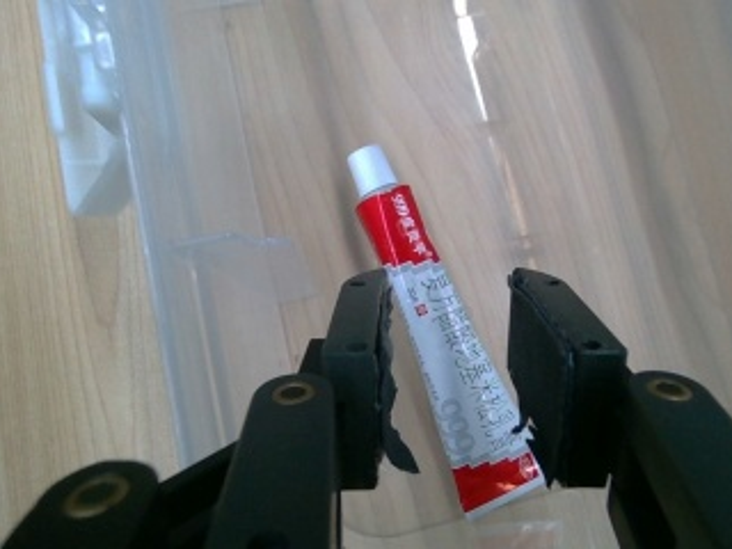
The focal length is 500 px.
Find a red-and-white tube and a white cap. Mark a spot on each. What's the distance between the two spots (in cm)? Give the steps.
Red-and-white tube: pixel (474, 410), depth ≈ 15.7 cm
White cap: pixel (371, 168), depth ≈ 17.3 cm
Gap in the image plane ≈ 8.7 cm
Depth gap = 17.3 − 15.7 = 1.6 cm
Total distance = √(gap in the image plane² + depth gap²) = √(8.7² + 1.6²) = 8.8 cm
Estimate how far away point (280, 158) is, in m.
0.192
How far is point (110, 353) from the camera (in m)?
0.175
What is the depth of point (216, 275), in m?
0.183
